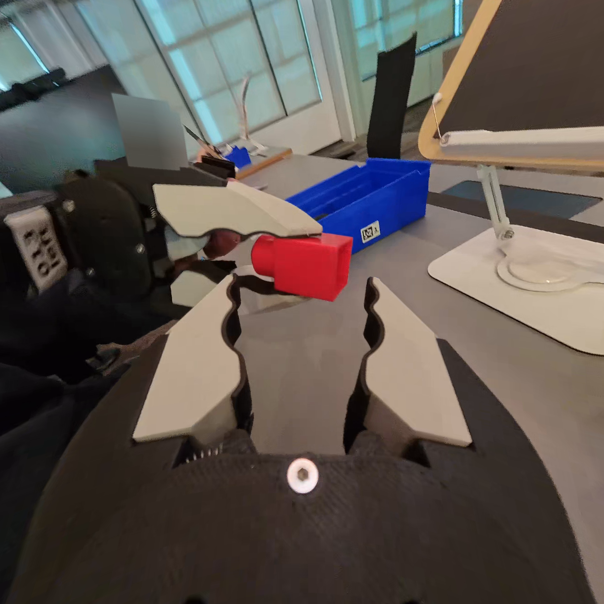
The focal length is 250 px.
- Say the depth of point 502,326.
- 28.8 centimeters.
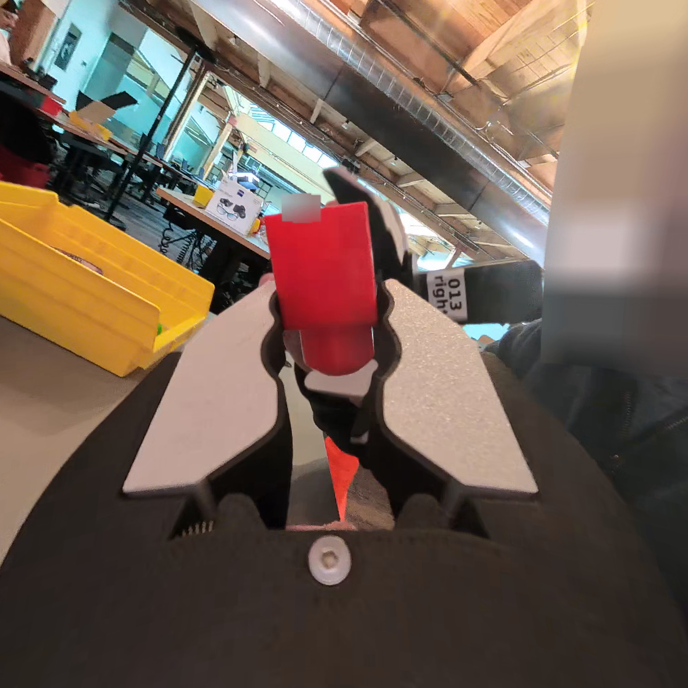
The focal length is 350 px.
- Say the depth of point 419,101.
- 341.9 centimeters.
